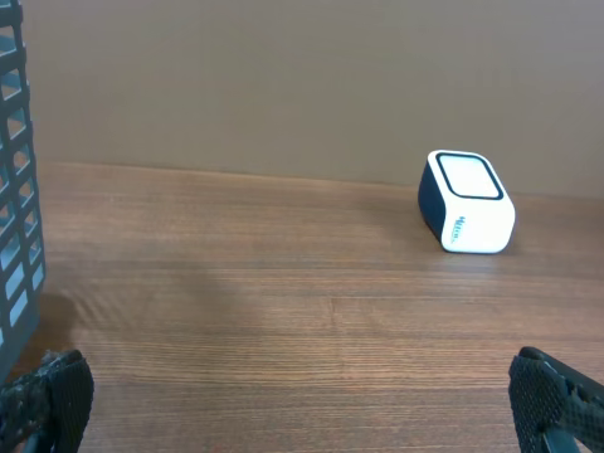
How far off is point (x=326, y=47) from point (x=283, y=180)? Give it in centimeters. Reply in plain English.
The 3D distance between point (x=283, y=180) and point (x=326, y=47) comes to 19.1 cm.
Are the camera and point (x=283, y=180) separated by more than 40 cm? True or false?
true
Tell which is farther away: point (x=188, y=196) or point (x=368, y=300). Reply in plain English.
Given point (x=188, y=196) and point (x=368, y=300), the farther one from the lens is point (x=188, y=196).
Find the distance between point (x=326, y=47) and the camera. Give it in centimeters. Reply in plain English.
The distance between the lens and point (x=326, y=47) is 53.2 cm.
